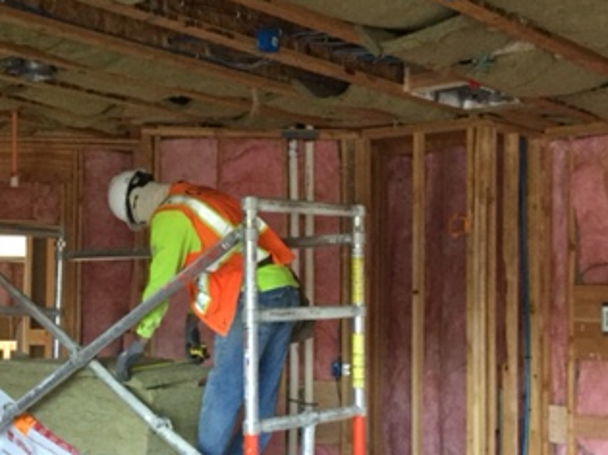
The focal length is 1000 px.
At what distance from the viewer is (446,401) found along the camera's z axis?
5910 millimetres

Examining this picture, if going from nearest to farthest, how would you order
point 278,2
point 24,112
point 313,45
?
point 278,2
point 313,45
point 24,112

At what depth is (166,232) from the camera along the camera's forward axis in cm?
375

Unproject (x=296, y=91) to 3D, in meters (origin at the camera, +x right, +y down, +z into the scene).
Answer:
(-0.04, -0.67, 4.95)

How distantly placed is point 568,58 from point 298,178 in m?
2.22

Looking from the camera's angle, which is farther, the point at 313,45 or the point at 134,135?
the point at 134,135

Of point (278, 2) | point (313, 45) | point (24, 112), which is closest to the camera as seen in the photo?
point (278, 2)

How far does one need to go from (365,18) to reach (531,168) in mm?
2726

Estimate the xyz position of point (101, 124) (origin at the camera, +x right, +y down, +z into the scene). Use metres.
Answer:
(-1.20, -0.61, 5.89)

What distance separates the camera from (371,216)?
608 cm

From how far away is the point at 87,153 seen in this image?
20.9 ft

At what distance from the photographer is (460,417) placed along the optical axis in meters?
5.86

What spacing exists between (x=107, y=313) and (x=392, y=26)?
10.8 ft

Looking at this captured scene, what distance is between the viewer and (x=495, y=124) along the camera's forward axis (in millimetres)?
5678

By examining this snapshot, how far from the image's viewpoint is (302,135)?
5.98 meters

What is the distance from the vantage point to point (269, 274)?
12.6 ft

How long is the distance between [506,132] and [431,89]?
1.00 m

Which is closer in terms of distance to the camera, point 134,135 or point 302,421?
point 302,421

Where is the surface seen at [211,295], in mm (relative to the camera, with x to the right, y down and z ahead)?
(-346, 255, 3694)

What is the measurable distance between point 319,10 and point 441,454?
328 centimetres

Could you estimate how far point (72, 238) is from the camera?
6276mm

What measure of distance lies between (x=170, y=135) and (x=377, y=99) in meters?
1.42

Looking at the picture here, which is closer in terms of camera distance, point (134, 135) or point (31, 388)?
point (31, 388)
